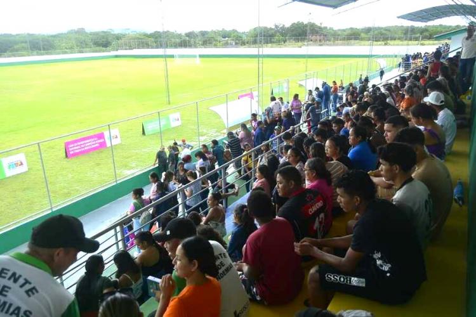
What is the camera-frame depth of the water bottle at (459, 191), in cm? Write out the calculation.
Edge pixels: (459, 179), (459, 206)
Actual size across the line of sight ~ 29.5 cm
Size in pixels = 206 - 179 = 27 px
Focal length ~ 370 px
Distance from the camera = focal length * actual size / size in pixels = 370 * 29.5 / 27 = 404.3 cm
